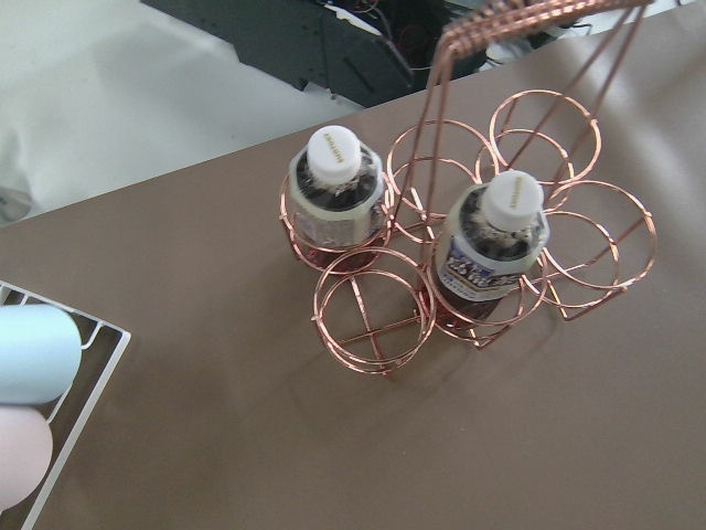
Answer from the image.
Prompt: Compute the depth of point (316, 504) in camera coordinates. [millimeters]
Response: about 436 millimeters

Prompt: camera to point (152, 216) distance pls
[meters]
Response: about 0.520 meters

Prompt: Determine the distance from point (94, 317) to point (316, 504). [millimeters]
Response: about 267 millimeters

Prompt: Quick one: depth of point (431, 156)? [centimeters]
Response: about 54.2 centimeters

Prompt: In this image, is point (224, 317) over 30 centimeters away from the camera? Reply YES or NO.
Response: YES

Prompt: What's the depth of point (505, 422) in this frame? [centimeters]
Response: about 45.5 centimeters

